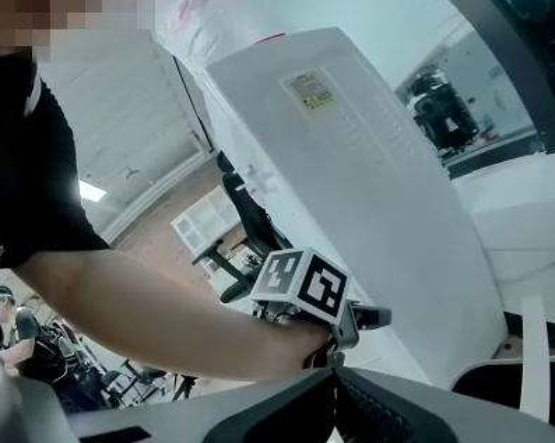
**Question:** Relative to the camera, is the spot at (351, 173) farther off than pixel (161, 120)? (Y/N)
**Answer:** N.

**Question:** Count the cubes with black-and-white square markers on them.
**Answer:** There is one cube with black-and-white markers.

**Question:** How long would a straight line from the spot at (351, 173) to pixel (316, 148) be? Report lengths in centimetres.
**Answer:** 6.2

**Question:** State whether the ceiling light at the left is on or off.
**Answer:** The ceiling light is on.

**Question:** In terms of depth, which comes first from the camera: pixel (432, 194) or pixel (480, 173)?
**Answer:** pixel (432, 194)

**Question:** Nearer to camera: pixel (316, 148), or pixel (457, 168)?
**Answer:** pixel (316, 148)

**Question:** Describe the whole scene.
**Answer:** A person in a black short-sleeved top reaches an arm across an indoor room, with a marker-covered cube by their hand. A large pale boxy object with a yellowish label stands beside them. Office-style chairs, a brick-like wall and another person are visible in the background, and the view is tilted.

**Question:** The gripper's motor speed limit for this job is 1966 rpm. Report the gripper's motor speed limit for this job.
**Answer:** The motor speed limit is 1966 rpm.

